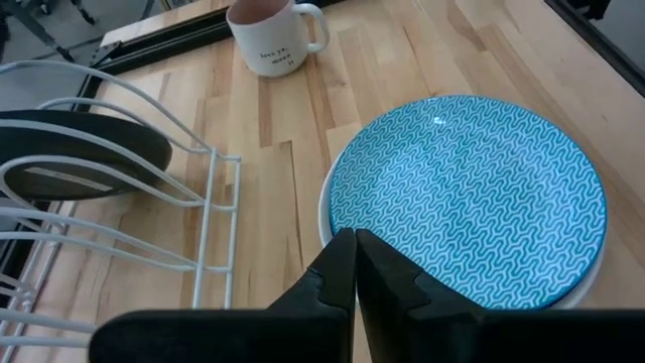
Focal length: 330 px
How far is the light blue patterned dish at (469, 197) from the end of the gripper fingers (inches)? Answer: 8.3
